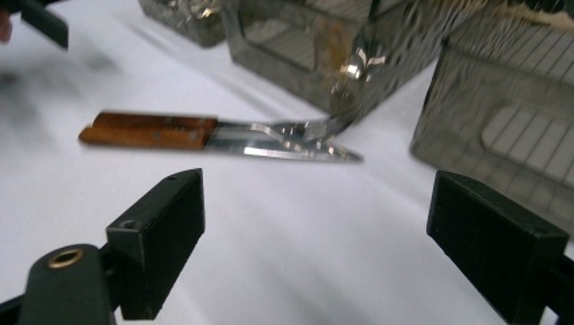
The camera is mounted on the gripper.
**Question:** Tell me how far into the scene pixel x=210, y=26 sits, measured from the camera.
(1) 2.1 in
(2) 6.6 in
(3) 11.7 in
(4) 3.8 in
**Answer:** 3

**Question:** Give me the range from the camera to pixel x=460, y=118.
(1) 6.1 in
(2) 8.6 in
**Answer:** 1

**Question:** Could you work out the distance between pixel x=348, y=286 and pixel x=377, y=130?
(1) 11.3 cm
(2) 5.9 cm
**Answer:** 1

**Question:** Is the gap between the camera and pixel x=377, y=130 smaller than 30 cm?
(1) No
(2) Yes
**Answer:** 2

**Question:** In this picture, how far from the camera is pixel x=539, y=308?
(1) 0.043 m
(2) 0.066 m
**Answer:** 2

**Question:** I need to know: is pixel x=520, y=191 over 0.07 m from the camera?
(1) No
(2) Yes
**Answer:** 2

